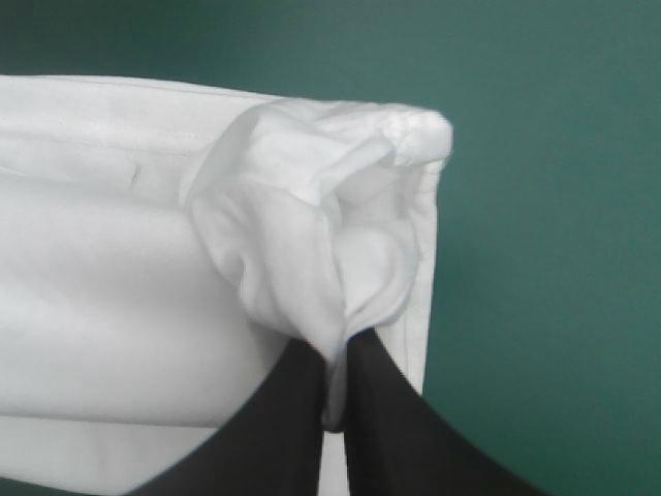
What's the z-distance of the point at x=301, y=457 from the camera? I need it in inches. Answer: Roughly 2.7 inches from the viewpoint.
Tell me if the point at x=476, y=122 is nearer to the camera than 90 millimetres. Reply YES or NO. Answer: NO
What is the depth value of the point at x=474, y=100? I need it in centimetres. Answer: Close to 18.3 centimetres.
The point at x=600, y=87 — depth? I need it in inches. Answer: I'd say 7.1 inches.
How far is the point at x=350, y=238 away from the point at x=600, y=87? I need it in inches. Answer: That's roughly 4.7 inches.
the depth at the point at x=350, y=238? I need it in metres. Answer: About 0.123 metres from the camera.
